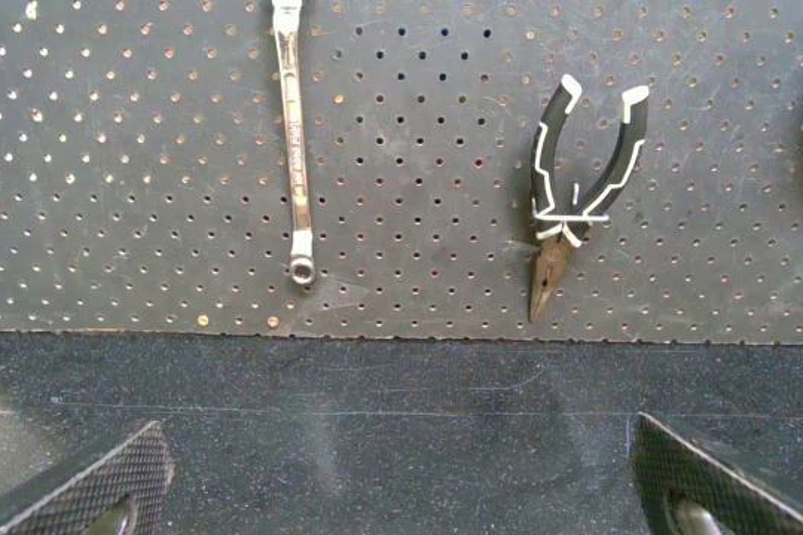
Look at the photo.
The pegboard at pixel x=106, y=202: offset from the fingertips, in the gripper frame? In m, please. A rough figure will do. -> You'd move 0.21 m to the left, 0.03 m down and 0.23 m forward.
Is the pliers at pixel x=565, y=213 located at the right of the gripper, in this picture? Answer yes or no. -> yes
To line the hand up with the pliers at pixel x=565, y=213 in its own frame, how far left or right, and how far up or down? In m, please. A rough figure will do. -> The alignment correction needed for the pliers at pixel x=565, y=213 in the gripper's own frame is 0.10 m to the right and 0.04 m down.
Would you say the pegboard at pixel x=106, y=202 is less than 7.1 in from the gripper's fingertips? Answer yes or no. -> no
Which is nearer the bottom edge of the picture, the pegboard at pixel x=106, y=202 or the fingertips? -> The fingertips are closer to the bottom edge than the pegboard at pixel x=106, y=202.
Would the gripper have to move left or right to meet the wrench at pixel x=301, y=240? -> My answer: left.
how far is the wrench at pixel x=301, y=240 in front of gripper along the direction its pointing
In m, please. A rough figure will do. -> It's 0.23 m.
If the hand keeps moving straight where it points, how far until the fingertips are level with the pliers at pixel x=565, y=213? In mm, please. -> 241 mm in the pointing direction.
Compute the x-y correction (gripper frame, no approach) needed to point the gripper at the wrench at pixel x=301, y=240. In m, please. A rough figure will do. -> The alignment correction needed for the wrench at pixel x=301, y=240 in the tool frame is 0.08 m to the left and 0.06 m down.
